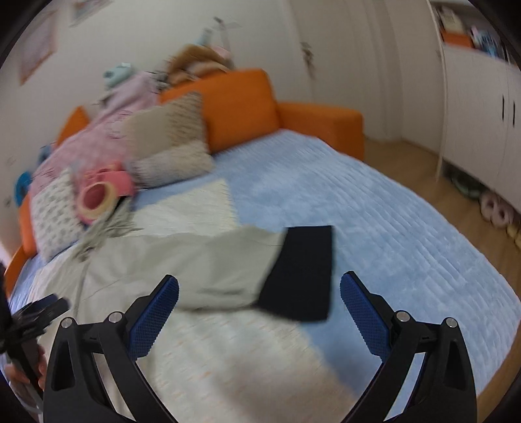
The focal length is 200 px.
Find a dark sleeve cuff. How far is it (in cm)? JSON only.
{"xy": [301, 271], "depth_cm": 27.1}
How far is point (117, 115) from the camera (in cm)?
71.9
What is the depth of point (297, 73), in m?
1.104
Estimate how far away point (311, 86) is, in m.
1.203
